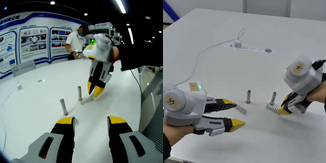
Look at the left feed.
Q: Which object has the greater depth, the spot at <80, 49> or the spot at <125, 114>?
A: The spot at <80, 49>, it's more distant.
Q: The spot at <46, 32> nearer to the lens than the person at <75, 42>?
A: No
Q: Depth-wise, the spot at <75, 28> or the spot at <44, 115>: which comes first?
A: Closer: the spot at <44, 115>
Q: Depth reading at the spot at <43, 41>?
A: Maybe 5.6 feet.
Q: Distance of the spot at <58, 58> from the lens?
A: It's 7.6 feet away.
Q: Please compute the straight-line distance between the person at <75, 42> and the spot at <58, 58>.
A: It comes to 3.8 feet.
